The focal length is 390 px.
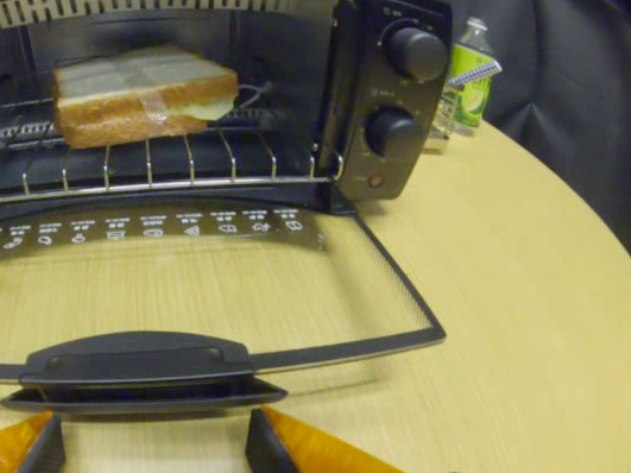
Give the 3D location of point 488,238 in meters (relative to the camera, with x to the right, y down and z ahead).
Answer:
(0.144, -0.003, 0.295)

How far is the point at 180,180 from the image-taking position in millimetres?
216

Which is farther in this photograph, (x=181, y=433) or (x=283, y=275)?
(x=283, y=275)

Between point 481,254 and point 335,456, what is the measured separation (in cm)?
21.4

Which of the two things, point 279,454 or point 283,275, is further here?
point 283,275

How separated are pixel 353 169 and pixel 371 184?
2.2cm

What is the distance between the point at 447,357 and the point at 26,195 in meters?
0.26

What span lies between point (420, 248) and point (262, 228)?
107mm

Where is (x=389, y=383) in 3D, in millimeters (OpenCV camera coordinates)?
(39, 74, 168)

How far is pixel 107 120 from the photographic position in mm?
166

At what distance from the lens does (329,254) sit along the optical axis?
0.23 meters

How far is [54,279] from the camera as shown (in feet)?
0.54

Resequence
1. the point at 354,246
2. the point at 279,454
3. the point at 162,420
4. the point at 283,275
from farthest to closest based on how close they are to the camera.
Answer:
the point at 354,246
the point at 283,275
the point at 162,420
the point at 279,454

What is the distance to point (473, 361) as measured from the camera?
190 millimetres

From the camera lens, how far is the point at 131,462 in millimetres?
107

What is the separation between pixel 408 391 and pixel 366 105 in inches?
6.66

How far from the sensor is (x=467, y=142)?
0.51 meters

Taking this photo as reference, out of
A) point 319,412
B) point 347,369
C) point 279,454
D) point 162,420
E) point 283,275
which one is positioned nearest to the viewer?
point 279,454

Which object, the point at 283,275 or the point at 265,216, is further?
the point at 265,216

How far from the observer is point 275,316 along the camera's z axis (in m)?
0.18

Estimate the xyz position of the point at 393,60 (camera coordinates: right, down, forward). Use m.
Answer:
(0.053, -0.108, 0.193)

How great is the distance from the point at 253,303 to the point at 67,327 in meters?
0.09

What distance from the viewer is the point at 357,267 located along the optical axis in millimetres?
220
